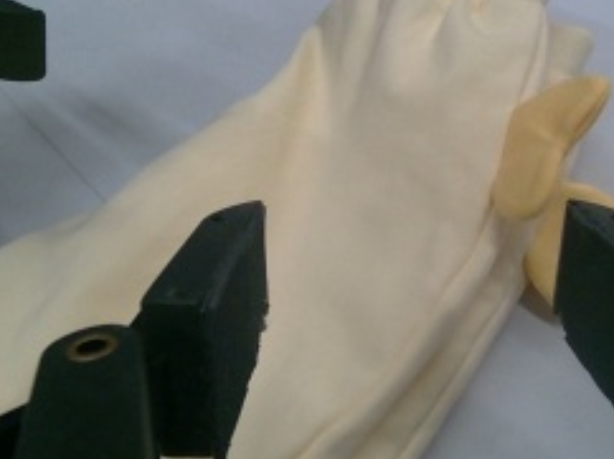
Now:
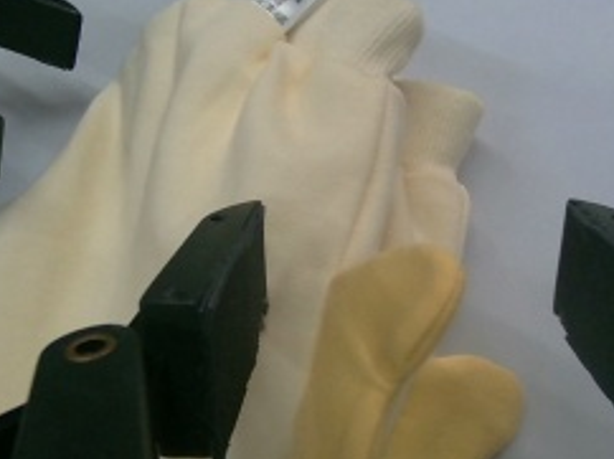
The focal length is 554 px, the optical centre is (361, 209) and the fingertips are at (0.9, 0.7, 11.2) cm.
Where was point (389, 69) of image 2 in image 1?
[541, 0]
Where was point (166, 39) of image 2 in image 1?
out of view
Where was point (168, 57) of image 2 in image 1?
[373, 1]
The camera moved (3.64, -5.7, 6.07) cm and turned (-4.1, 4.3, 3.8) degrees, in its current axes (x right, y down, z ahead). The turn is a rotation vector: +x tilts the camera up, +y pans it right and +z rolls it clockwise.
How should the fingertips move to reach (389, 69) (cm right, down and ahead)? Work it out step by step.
In image 1: (541, 0)
Lens distortion: small
With the camera's turn undone = (541, 0) rotated by (4.1, -4.3, -3.8) degrees = (485, -52)
Disparity in y = -52 - 69 = -121 px
Pixels from centre = -52 - 209 = -261 px
Depth = (focal length * move down - pixels from centre * move ahead) / disparity = (554 * (-5.7) - (-261) * 6.07) / (-121) = (-3157.8 - (-1584.27)) / (-121) = -1573.53 / (-121) = 13.0 cm
Right of the camera = (x - centre x) * depth / focal length = (389 - 361) * 13.0 / 554 = 0.7 cm
Down from the camera = (y - centre y) * depth / focal length = (69 - 209) * 13.0 / 554 = -3.3 cm
From the fingertips = (right, down, depth) - fingertips = (0.7, -3.3, 13.0) - (0.9, 0.7, 11.2) = (-0.2, -4.0, 1.8) cm
Between the fingers? no
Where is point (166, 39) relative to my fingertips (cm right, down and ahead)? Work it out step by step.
In image 1: out of view, so can't triangulate
Depth by eye ≈ 15.9 cm
Right of the camera = (x - centre x) * depth / focal length = (166 - 361) * 15.9 / 554 = -5.6 cm
Down from the camera = (y - centre y) * depth / focal length = (39 - 209) * 15.9 / 554 = -4.9 cm
From the fingertips = (right, down, depth) - fingertips = (-5.6, -4.9, 15.9) - (0.9, 0.7, 11.2) = (-6.5, -5.6, 4.7) cm
Between the fingers? no
